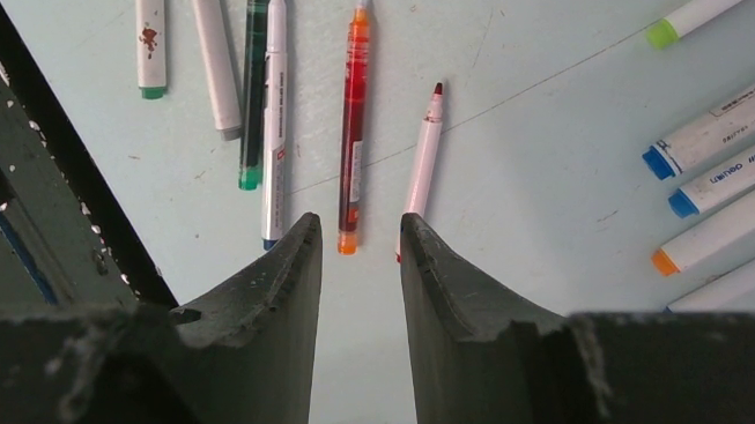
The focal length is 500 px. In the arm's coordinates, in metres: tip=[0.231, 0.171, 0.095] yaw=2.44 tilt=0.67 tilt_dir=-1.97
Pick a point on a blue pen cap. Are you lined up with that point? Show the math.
Blue pen cap: at (682, 206)
Spot straight below the gripper: (406, 156)
Error right in the picture ~ 0.115 m
Error up in the picture ~ -0.014 m
Picture right, in the arm's axes = (cos(yaw), sin(yaw)) = (cos(2.44), sin(2.44)) = (-0.764, 0.645)
Picture up, in the arm's axes = (-sin(yaw), cos(yaw)) = (-0.645, -0.764)
Move = error right * picture right + error up * picture up = 0.115 * (-0.764, 0.645) + (-0.014) * (-0.645, -0.764) = (-0.079, 0.085) m
New position = tip + move = (0.231, 0.171) + (-0.079, 0.085) = (0.152, 0.256) m
Distance to move = sqrt((-0.079)**2 + 0.085**2) = 0.116 m
Lined up (within 0.02 m)? 0.116 >= 0.02, so no
